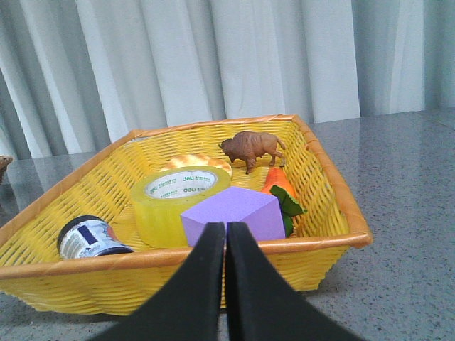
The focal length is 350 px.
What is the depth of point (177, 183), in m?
0.422
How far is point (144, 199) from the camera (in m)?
0.352
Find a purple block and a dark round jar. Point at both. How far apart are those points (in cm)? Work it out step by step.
Purple block: pixel (232, 214), depth ~ 26.1 cm
Dark round jar: pixel (90, 238), depth ~ 27.2 cm
Offset in the image plane ~ 11.1 cm
Depth offset = 27.2 - 26.1 = 1.1 cm
Total distance = sqrt(offset in the image plane**2 + depth offset**2) = sqrt(11.1**2 + 1.1**2) = 11.2 cm
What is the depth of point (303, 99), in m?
0.746
